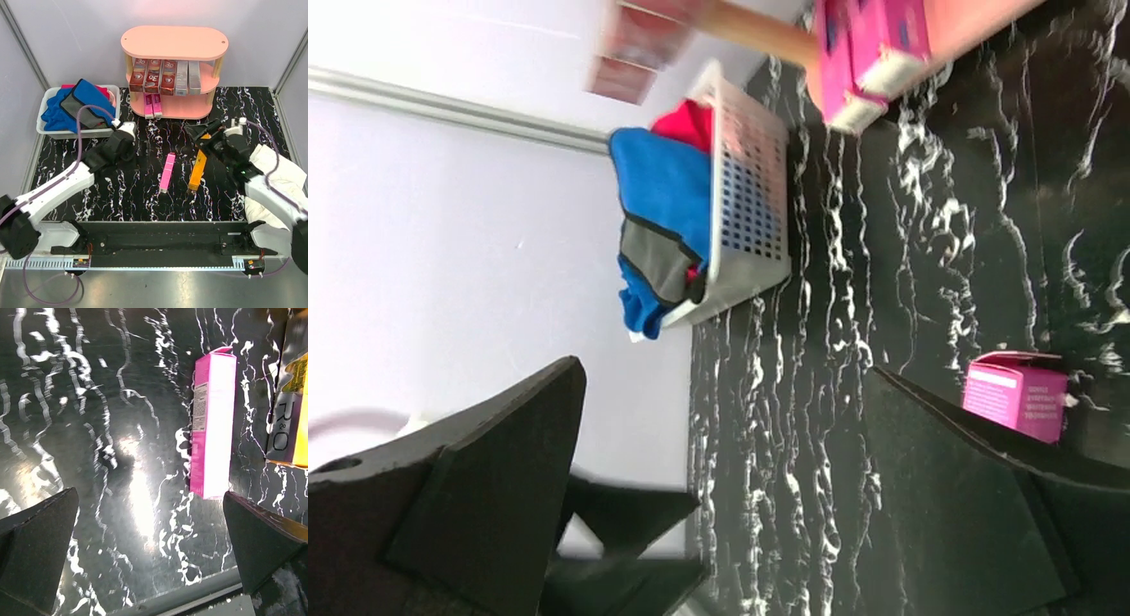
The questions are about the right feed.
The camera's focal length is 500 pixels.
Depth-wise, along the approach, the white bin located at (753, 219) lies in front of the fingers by 0.320m.
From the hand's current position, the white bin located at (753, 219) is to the right.
